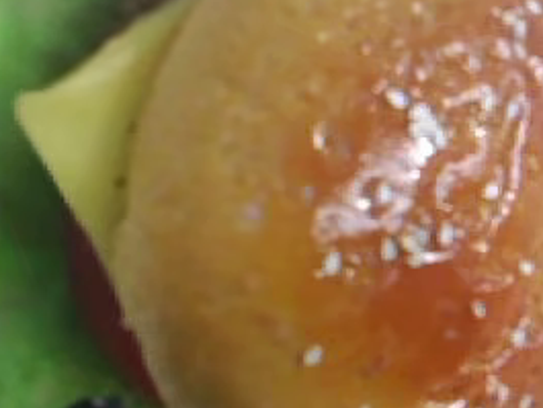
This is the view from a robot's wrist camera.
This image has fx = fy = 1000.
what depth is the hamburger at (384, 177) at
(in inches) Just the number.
4.7
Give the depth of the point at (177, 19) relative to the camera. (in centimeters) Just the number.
13.1
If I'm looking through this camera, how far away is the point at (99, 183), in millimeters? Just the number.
131
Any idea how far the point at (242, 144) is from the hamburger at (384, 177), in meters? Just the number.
0.017
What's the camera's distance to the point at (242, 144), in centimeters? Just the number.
11.8
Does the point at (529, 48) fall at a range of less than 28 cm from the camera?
yes
